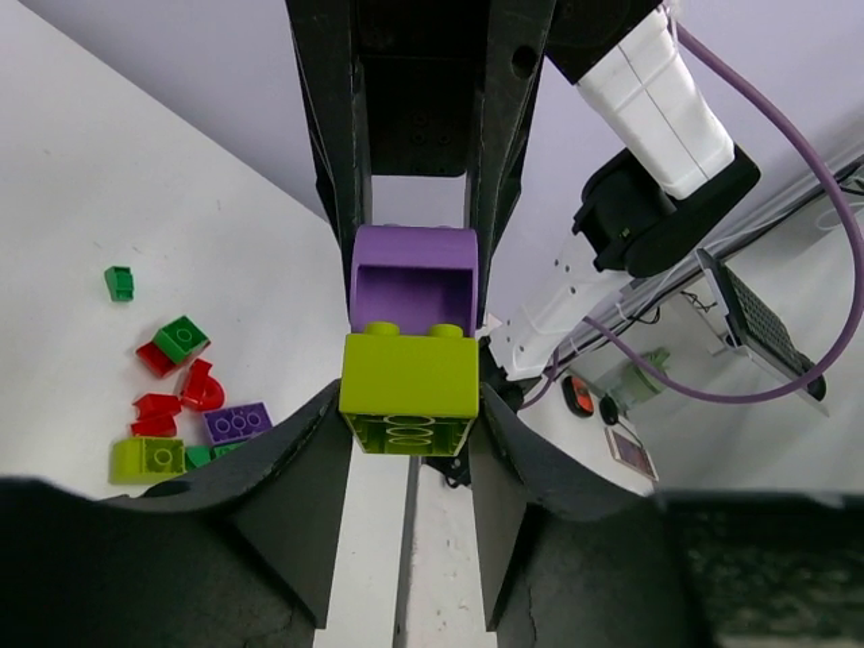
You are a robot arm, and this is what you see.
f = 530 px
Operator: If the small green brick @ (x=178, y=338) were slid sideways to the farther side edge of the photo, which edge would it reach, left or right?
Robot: right
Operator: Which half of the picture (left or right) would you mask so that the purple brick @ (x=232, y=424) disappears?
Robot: left
